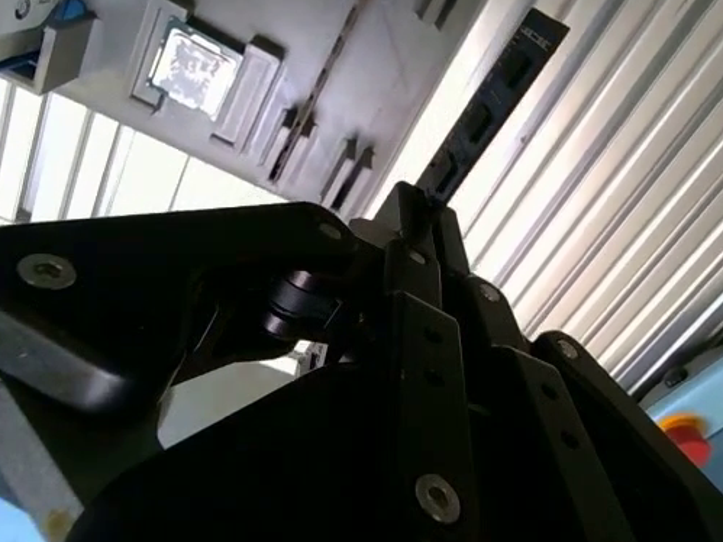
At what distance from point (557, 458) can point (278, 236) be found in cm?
5.8

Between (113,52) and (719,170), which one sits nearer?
(113,52)

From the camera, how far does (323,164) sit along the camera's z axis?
313 mm

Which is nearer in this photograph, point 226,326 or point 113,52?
point 226,326

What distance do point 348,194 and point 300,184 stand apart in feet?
0.109

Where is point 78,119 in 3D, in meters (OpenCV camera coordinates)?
(-0.152, -0.082, 0.313)

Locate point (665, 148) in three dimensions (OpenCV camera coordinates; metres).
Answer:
(0.172, -0.069, 0.309)

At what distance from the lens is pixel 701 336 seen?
380 mm

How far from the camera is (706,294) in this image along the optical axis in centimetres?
36.2

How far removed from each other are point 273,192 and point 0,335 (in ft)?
0.855

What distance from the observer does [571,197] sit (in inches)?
12.90

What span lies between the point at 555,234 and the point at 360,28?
0.167 m

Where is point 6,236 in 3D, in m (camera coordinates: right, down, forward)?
(-0.046, -0.005, 0.077)

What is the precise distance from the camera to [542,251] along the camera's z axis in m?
0.349

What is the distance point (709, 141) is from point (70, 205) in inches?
14.52

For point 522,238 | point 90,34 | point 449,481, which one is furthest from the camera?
point 522,238

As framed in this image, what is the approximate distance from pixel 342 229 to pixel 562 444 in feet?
0.187

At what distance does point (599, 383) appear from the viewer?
10.7cm

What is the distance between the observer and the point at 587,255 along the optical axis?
0.349m

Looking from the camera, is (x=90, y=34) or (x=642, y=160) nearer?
(x=90, y=34)

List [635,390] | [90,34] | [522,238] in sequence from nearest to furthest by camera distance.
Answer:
1. [90,34]
2. [522,238]
3. [635,390]

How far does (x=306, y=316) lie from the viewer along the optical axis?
10.7 centimetres

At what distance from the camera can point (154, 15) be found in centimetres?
26.6
